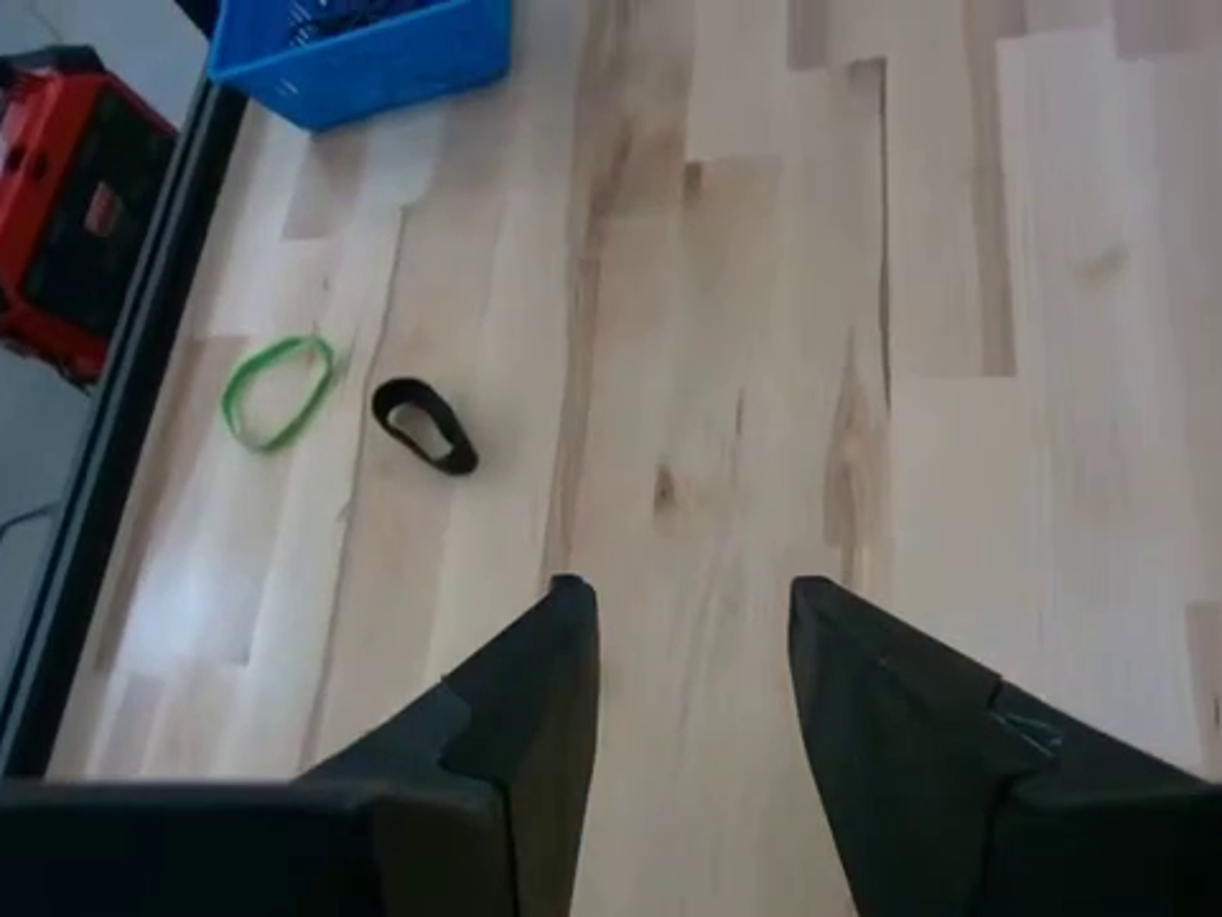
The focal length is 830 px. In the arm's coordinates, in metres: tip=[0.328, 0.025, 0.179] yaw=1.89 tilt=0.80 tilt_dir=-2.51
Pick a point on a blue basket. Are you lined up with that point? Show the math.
Blue basket: pixel (365, 52)
Where the gripper would land, going straight down: (823, 736)
Offset right in the picture ~ -0.181 m
Offset up in the picture ~ 0.313 m
Picture right, in the arm's axes = (cos(yaw), sin(yaw)) = (cos(1.89), sin(1.89)) = (-0.314, 0.949)
Picture up, in the arm's axes = (-sin(yaw), cos(yaw)) = (-0.949, -0.314)
Move = offset right * picture right + offset up * picture up = -0.181 * (-0.314, 0.949) + 0.313 * (-0.949, -0.314) = (-0.240, -0.270) m
Target = tip + move = (0.328, 0.025) + (-0.240, -0.270) = (0.088, -0.245) m
Length of the move = sqrt((-0.240)**2 + (-0.270)**2) = 0.361 m
Lined up (within 0.02 m)? 0.361 >= 0.02, so no
